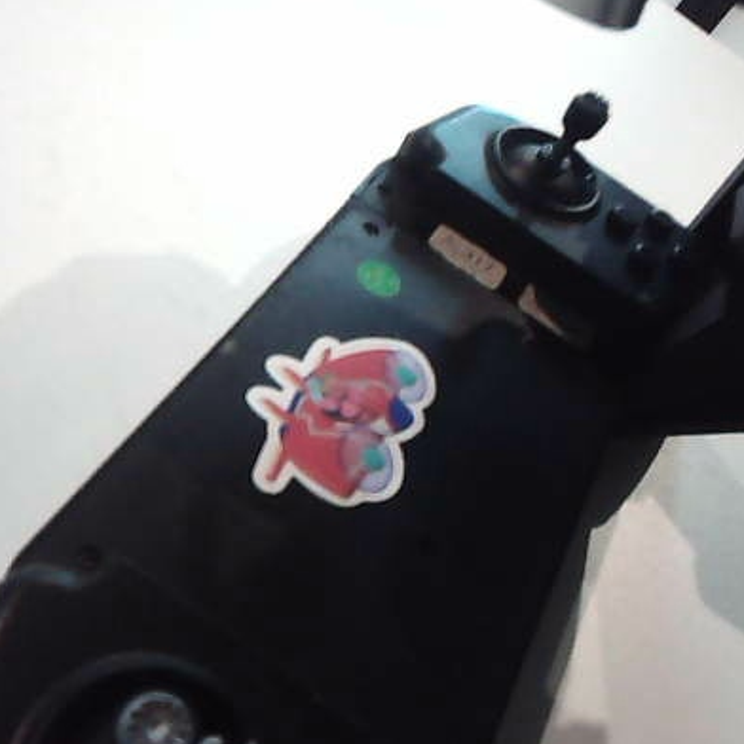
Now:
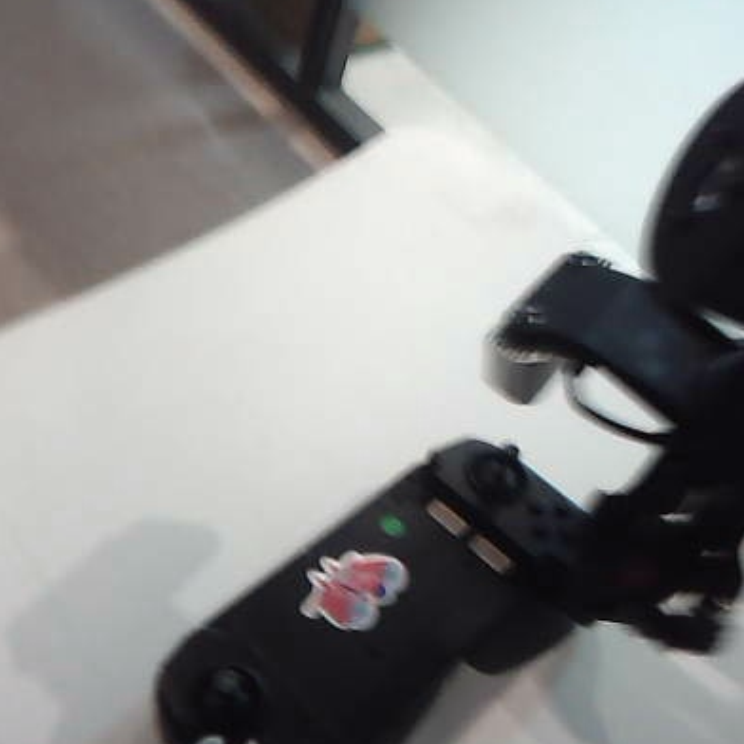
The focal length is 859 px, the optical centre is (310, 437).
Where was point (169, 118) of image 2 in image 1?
out of view
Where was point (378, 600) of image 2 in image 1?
[399, 432]
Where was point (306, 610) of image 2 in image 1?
[264, 477]
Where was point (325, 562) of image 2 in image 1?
[278, 367]
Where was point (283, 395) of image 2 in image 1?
[82, 67]
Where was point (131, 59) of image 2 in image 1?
out of view
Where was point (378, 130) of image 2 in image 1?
out of view
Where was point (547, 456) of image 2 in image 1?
hidden
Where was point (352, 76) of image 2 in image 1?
out of view
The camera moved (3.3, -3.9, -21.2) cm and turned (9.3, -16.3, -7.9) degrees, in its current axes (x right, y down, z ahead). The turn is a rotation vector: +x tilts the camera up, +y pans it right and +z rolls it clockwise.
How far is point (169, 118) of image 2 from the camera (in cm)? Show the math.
Match in image 1: out of view, so can't triangulate
Depth ≈ 168.6 cm
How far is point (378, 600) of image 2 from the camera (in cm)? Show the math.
Match in image 1: (399, 432)
Lens distortion: small
Without the rotation = (399, 432) rotated by (-9.3, 16.3, 7.9) degrees = (653, 609)
Disparity in x = 653 − 378 = 275 px
Pixels from centre = 653 − 310 = 343 px
Depth = (focal length × move right − pixels from centre × move ahead) ÷ disparity = (859 × 3.3 − 343 × (-21.2)) ÷ 275 = (2834.7 − (-7271.6)) ÷ 275 = 10106.3 ÷ 275 = 36.8 cm
